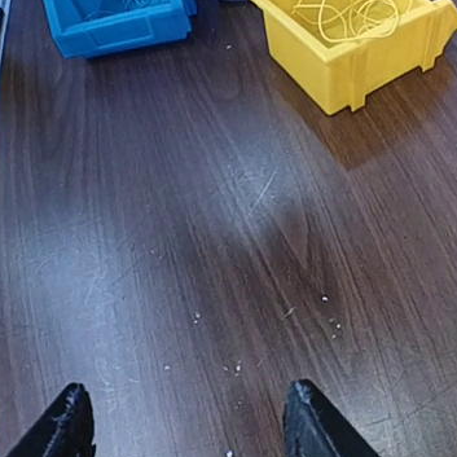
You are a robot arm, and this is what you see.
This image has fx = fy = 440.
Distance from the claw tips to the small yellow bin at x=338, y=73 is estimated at twenty-nine centimetres.
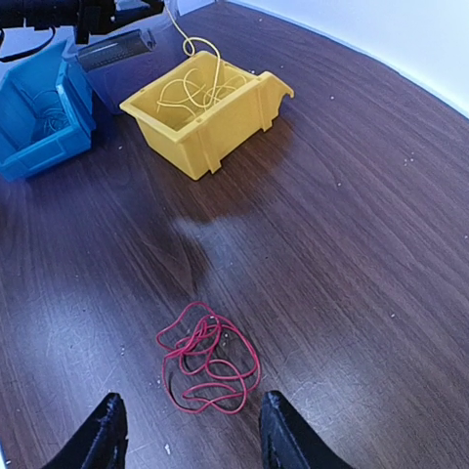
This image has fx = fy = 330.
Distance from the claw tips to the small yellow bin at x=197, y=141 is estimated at twenty-eight centimetres.
